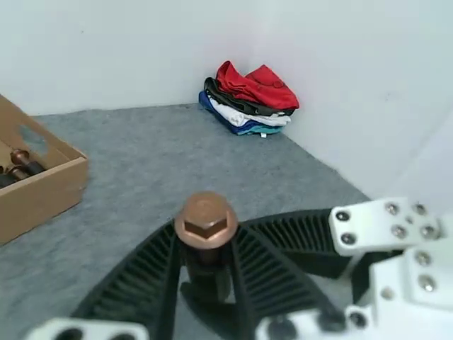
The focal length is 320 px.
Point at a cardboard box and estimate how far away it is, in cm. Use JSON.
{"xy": [38, 197], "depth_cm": 31.8}
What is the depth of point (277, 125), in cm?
73.4
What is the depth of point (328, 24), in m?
0.656
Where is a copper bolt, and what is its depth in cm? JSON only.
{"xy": [207, 221], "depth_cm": 11.3}
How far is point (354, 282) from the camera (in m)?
0.143
